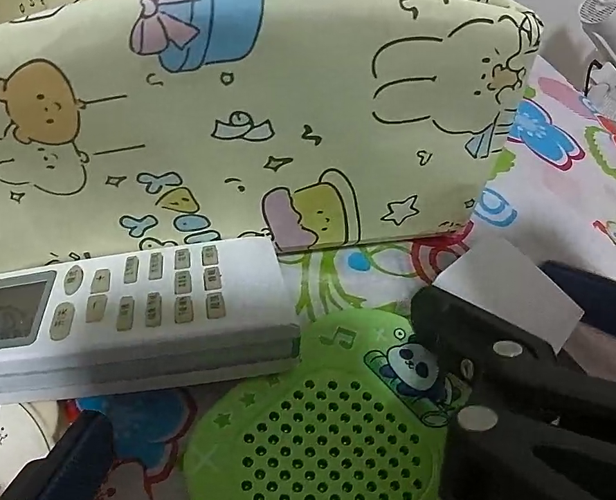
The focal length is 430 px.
real distance the spot at pixel (329,230) to the spot at pixel (518,76): 8 cm
the spot at pixel (30,225) depth: 11 cm
the spot at pixel (296,418) camera distance: 11 cm
real distance the spot at pixel (30,225) to the spot at pixel (417,61): 12 cm
more distant: the spot at pixel (456,198) or the spot at pixel (108,345): the spot at pixel (456,198)
